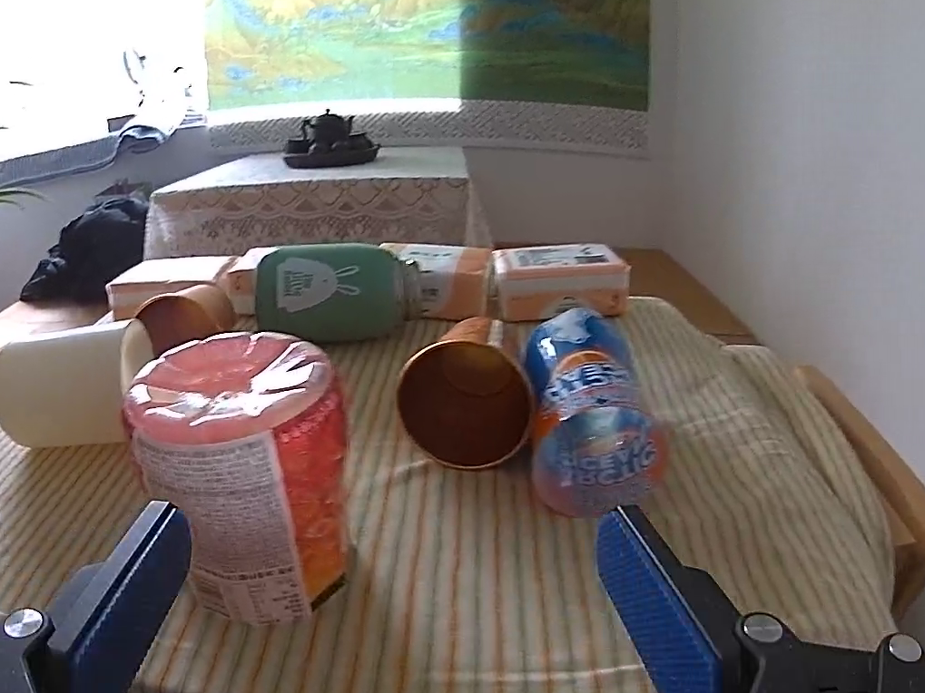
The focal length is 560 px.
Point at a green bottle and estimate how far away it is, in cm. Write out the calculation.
Pixel: (315, 292)
Opposite edges: (256, 296), (418, 290)
Span in pixels = sqrt((418 - 256)^2 + (296 - 290)^2) = 162 px
True span ≈ 12.2 cm
Distance from the camera = focal length * true span / span in pixels = 560 * 12.2 / 162 = 42.2 cm
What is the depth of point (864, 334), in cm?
73.8
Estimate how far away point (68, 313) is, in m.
1.370
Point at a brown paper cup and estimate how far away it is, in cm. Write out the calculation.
Pixel: (467, 403)
Opposite edges: (404, 425), (524, 374)
Span in pixels = sqrt((524 - 404)^2 + (425 - 374)^2) = 130 px
True span ≈ 7.1 cm
Distance from the camera = focal length * true span / span in pixels = 560 * 7.1 / 130 = 30.6 cm
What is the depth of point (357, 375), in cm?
40.2
